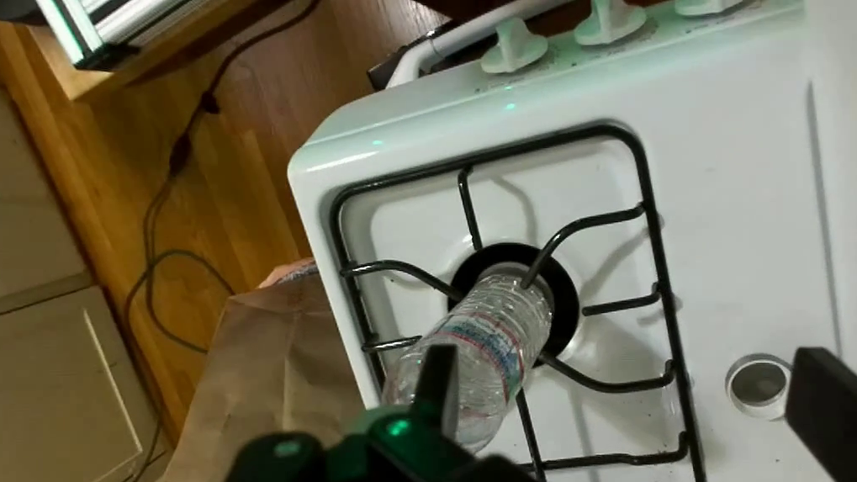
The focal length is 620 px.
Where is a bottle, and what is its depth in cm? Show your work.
Pixel: (494, 326)
Endpoints: (436, 325), (525, 375)
Apparent size = √((525 - 436)² + (375 - 325)²) = 102 px
Physical size ≈ 5.7 cm
Distance from the camera = focal length × physical size / apparent size = 620 × 5.7 / 102 = 34.6 cm
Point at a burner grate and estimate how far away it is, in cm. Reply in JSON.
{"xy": [603, 131], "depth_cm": 40.5}
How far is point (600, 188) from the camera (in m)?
0.428
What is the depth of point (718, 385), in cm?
43.3
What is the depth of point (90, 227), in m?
1.707
